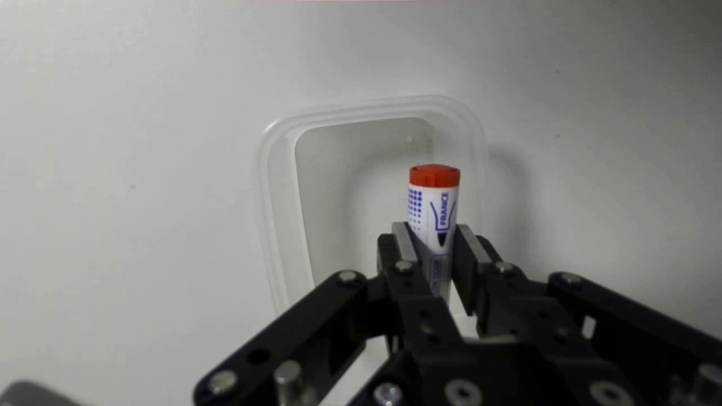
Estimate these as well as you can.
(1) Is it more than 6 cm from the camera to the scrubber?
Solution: I can't find the scrubber in this picture.
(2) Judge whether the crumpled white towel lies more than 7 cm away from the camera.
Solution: No crumpled white towel in view, so I can't say.
(3) Is the distance from the camera to the white marker greater than the distance to point 385,104?
Solution: nope
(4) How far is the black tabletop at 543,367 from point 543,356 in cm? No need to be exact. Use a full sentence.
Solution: No black tabletop in view, so I can't say.
